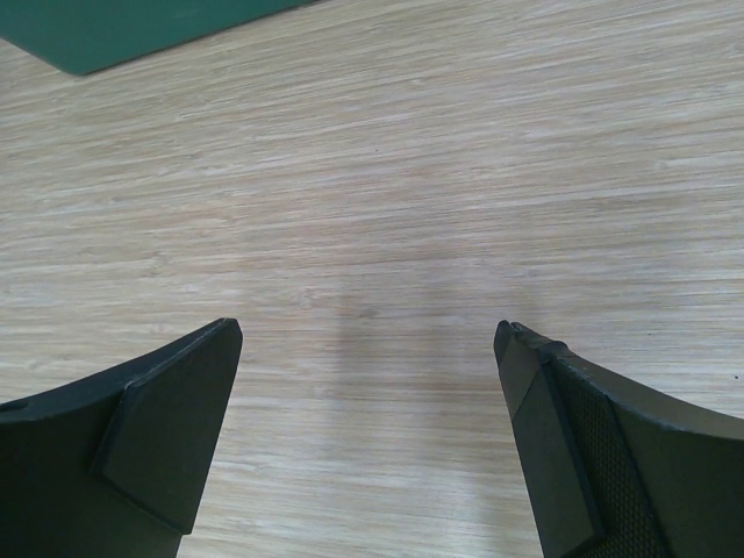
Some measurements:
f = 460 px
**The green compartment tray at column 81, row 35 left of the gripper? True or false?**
True.

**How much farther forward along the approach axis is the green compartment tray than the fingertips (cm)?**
Roughly 21 centimetres.

